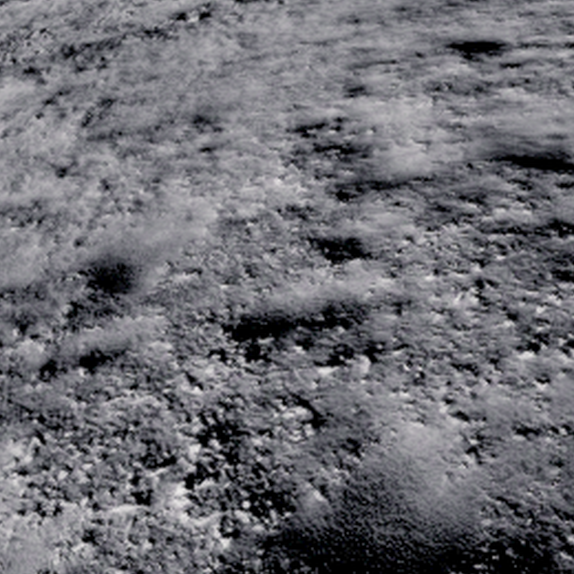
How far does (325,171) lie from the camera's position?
7693 millimetres

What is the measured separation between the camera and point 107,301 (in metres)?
6.92

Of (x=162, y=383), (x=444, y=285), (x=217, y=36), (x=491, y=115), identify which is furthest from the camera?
(x=217, y=36)

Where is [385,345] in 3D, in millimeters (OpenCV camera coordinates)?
(658, 367, 4823)

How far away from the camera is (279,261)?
6369mm

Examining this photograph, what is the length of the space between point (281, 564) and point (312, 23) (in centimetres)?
1205

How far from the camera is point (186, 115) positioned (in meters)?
11.1

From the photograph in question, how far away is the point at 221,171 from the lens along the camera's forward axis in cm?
871

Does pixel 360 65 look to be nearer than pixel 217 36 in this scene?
Yes

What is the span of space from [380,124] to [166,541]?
17.6ft

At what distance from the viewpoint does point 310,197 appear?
729 centimetres

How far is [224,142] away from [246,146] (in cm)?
54

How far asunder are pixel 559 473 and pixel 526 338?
3.39 feet

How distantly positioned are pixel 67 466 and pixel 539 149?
14.8 feet

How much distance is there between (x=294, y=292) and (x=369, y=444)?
1.90m

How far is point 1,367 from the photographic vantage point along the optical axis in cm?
660

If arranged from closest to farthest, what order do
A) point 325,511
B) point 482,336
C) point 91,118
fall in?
1. point 325,511
2. point 482,336
3. point 91,118

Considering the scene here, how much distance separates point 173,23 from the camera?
18376 mm

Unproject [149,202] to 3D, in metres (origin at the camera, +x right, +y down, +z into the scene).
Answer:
(-1.54, -1.03, 8.67)

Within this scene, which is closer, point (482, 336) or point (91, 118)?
point (482, 336)

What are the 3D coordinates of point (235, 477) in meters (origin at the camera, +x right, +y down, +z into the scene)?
(-0.24, 1.00, 4.41)

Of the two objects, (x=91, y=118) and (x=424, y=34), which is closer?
(x=424, y=34)

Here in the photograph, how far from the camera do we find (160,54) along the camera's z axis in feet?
51.2
